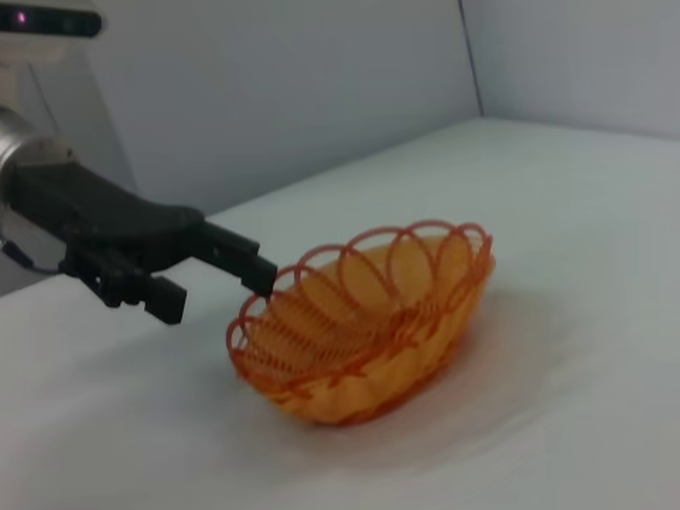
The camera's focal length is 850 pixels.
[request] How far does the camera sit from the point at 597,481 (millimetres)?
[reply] 352
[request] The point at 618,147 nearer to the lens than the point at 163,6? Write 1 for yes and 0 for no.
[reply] 1
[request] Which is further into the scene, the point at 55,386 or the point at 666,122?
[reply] point at 666,122
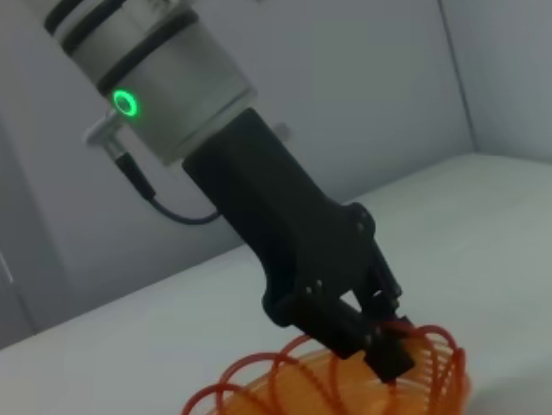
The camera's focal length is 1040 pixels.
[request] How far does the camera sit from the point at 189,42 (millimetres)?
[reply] 447
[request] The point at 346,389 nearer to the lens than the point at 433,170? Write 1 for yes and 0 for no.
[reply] 1
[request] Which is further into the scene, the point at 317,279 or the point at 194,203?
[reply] point at 194,203
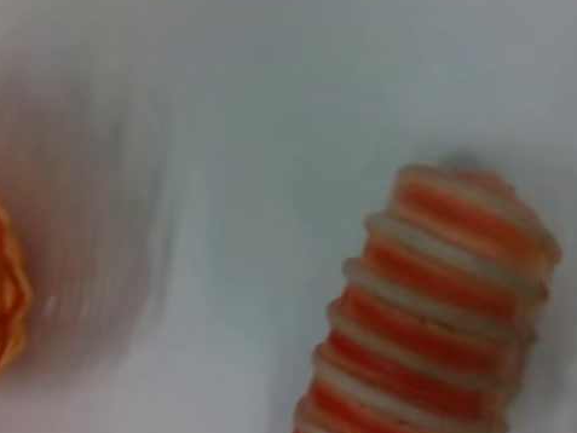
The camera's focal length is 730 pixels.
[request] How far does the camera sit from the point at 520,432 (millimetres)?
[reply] 235
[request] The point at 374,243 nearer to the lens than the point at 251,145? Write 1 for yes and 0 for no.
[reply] 1
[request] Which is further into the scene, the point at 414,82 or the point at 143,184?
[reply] point at 143,184
